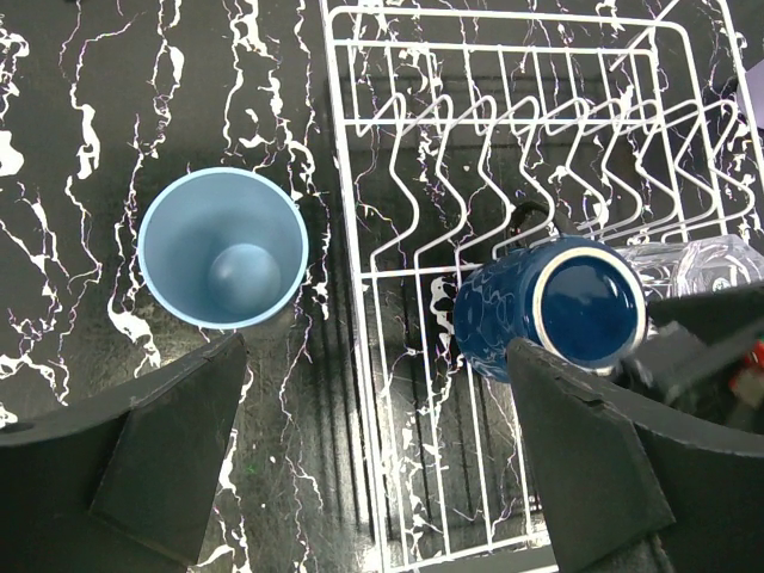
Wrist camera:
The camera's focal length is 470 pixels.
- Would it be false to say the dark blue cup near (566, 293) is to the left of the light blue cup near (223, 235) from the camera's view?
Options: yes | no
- yes
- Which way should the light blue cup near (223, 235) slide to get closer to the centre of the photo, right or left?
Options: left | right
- right
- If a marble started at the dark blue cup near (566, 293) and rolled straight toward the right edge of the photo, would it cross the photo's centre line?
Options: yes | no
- no
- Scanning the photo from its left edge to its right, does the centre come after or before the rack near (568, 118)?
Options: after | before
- before
